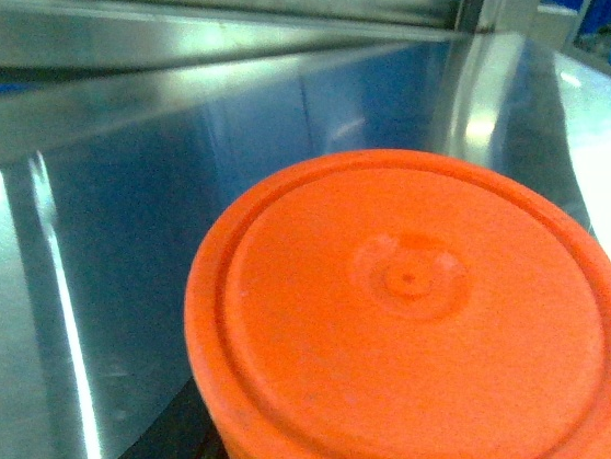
The point at column 275, row 251 appears at a camera distance of 6.1 centimeters.
The depth of the point at column 595, row 251 is 6.2 centimeters.
The direct distance between the point at column 423, row 21 and the point at column 595, row 251 works out to 48.9 centimeters.
Depth-wise, of the point at column 260, row 194 and the point at column 423, row 21, the nearer is the point at column 260, row 194.
The estimated depth of the point at column 216, row 250 from the camera is 6.2 centimeters.
